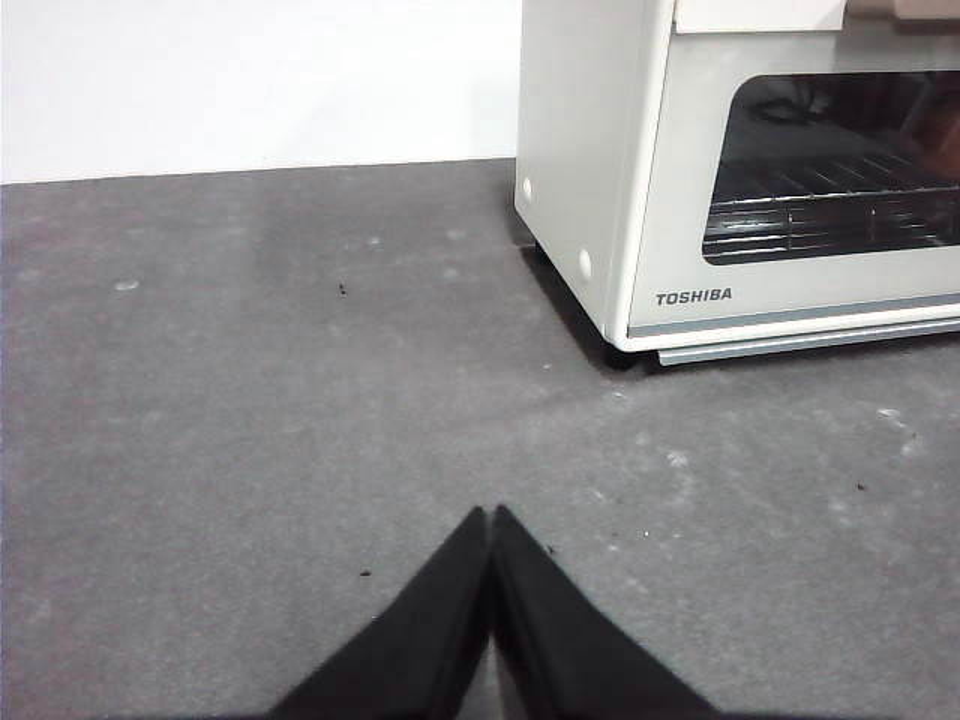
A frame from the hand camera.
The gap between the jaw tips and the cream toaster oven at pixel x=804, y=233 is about 0.283 meters.
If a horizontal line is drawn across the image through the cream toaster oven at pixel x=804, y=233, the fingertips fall below it.
